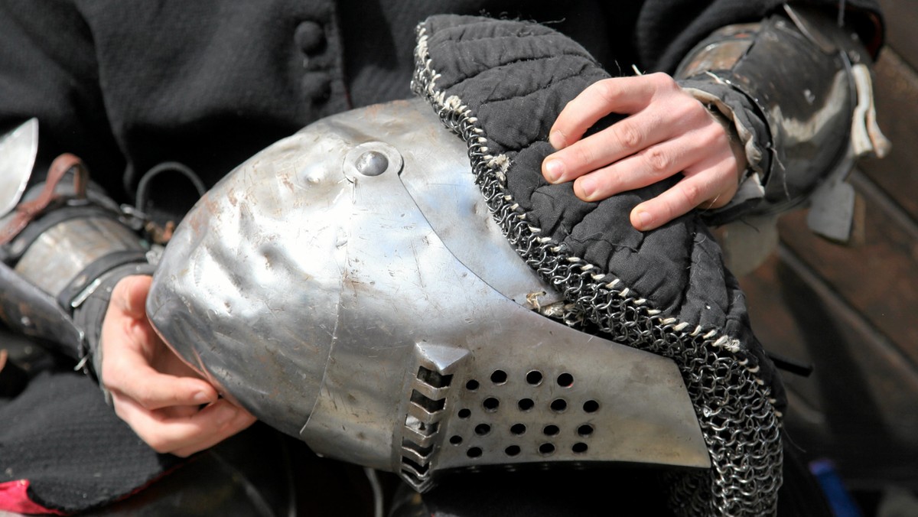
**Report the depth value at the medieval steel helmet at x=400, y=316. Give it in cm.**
60.5 centimetres

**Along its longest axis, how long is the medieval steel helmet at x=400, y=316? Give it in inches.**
12.6 inches

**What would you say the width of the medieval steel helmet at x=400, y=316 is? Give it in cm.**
18.4 centimetres

